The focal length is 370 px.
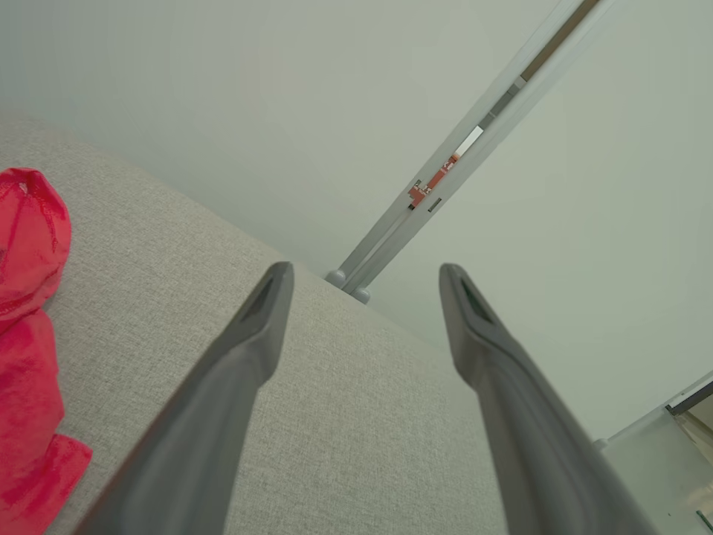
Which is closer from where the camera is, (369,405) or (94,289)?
(94,289)

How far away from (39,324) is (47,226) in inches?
4.53

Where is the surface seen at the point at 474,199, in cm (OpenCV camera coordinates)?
(23.6, -13.7, 72.6)

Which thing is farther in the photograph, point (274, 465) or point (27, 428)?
point (274, 465)

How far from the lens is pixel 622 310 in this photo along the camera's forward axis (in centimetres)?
87.1

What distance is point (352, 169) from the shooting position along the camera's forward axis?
27.65 inches

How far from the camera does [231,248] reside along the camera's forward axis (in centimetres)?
40.0

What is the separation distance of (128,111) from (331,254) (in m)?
0.467

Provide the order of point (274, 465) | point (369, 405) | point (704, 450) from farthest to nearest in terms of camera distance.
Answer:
point (704, 450)
point (369, 405)
point (274, 465)

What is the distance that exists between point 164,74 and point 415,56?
0.433 metres

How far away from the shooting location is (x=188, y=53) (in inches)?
23.39

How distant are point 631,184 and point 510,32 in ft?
1.283

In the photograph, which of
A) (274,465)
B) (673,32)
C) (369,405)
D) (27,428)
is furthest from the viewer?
(673,32)

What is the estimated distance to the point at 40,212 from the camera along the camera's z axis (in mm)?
270

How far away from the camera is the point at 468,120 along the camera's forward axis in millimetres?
662

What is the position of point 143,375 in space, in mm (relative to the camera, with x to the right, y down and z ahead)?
(-137, 70, 234)

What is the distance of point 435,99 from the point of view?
642mm

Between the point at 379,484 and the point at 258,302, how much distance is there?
10.18 inches

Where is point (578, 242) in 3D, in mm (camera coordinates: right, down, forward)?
(476, -53, 777)

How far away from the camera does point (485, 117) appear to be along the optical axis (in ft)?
2.168

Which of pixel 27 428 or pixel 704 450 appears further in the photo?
pixel 704 450

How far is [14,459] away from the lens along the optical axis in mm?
149

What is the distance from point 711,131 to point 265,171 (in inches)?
33.79
